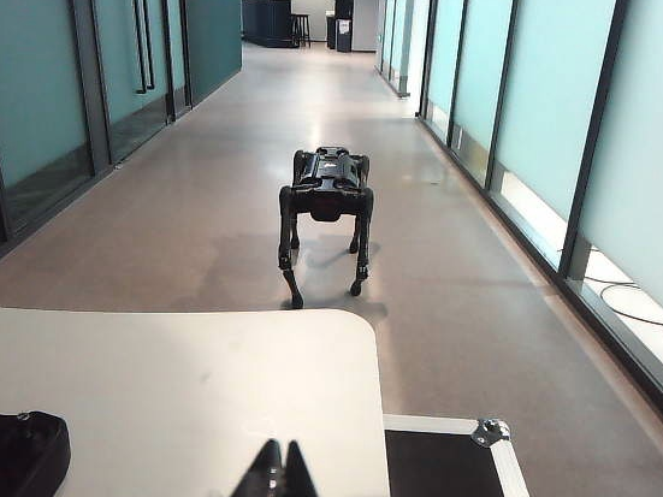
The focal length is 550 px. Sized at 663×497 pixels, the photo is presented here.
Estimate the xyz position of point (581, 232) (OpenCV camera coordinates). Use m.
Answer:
(0.934, -0.059, 2.050)

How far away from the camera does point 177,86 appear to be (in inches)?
185.54

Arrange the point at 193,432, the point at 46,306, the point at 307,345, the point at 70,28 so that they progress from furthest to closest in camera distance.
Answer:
1. the point at 70,28
2. the point at 46,306
3. the point at 307,345
4. the point at 193,432

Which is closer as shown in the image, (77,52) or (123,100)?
(77,52)

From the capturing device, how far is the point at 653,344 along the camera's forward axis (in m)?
1.775

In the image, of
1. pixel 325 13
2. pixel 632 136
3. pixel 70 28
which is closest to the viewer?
pixel 632 136

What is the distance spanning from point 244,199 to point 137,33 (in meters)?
1.598

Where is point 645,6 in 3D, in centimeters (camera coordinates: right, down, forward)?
(96.1, -74.0, 166.1)

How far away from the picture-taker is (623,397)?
1586mm

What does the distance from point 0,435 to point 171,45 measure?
181.70 inches

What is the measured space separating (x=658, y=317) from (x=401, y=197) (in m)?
1.508

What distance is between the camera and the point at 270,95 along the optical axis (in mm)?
5798

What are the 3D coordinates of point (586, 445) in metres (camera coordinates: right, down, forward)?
(0.645, 0.499, 1.403)

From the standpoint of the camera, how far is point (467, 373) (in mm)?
1657

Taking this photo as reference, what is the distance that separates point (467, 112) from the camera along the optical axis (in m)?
3.577

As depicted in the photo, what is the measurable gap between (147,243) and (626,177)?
1916mm

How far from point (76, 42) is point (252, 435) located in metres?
3.010

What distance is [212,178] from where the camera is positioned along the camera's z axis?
3334 millimetres

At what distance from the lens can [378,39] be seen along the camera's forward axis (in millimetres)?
7117

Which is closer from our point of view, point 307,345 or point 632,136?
point 307,345

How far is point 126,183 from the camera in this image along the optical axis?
10.554 ft

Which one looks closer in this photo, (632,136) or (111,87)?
(632,136)

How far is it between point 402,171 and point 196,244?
165.4 centimetres
